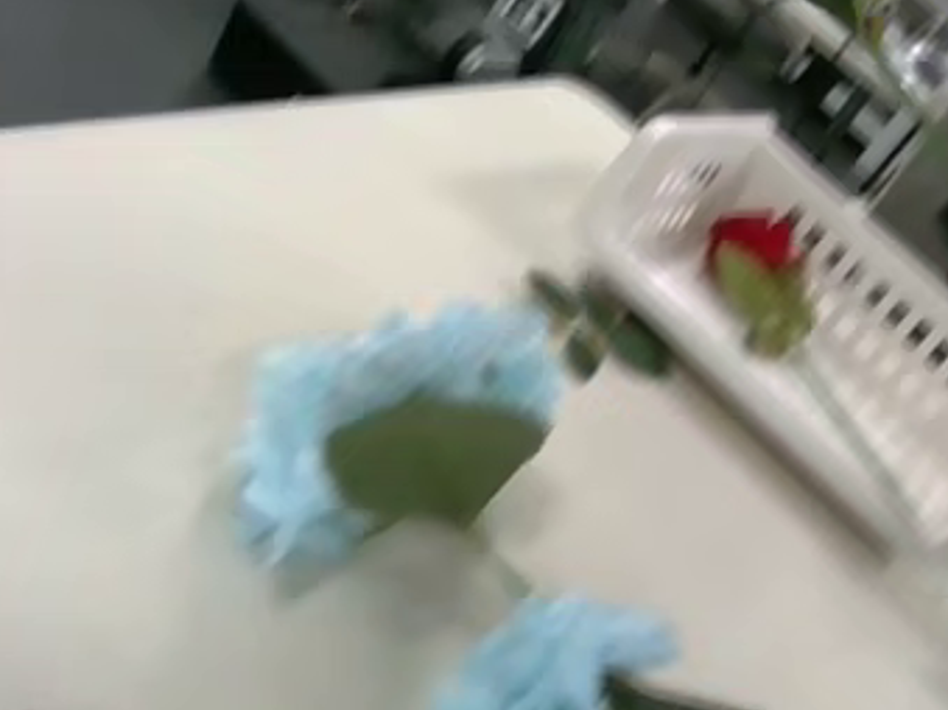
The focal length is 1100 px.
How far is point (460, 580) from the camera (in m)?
0.498
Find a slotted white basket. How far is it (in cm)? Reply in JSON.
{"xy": [907, 403], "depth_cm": 94.7}
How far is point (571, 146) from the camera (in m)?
1.002
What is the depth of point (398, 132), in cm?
80.5
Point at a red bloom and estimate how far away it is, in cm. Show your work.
Pixel: (776, 241)
Endpoints: (708, 241), (795, 241)
Apparent size = 795 - 708 = 87 px
Actual size: about 7.3 cm
Depth = focal length * actual size / apparent size = 1100 * 7.3 / 87 = 92.3 cm
